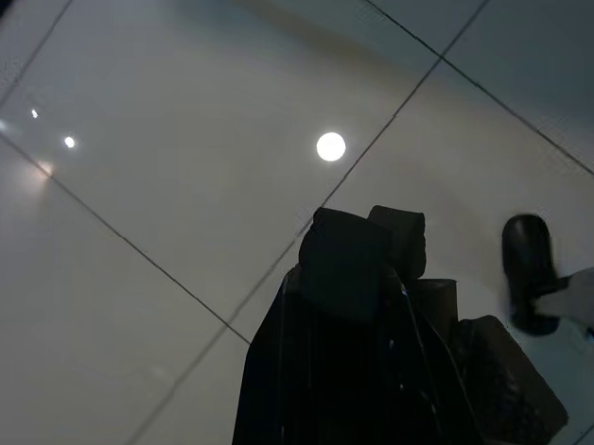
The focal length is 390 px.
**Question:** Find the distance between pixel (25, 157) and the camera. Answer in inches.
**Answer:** Roughly 27.6 in from the viewpoint.

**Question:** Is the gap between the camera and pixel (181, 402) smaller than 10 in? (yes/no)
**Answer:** No.

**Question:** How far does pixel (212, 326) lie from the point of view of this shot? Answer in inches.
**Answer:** Around 25.9 in.

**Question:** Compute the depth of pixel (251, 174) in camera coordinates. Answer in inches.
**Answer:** About 25.3 in from the camera.

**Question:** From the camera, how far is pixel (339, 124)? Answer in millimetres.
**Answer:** About 615 mm.

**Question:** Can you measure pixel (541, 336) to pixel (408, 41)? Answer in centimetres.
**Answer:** Best guess: 49.8 cm.

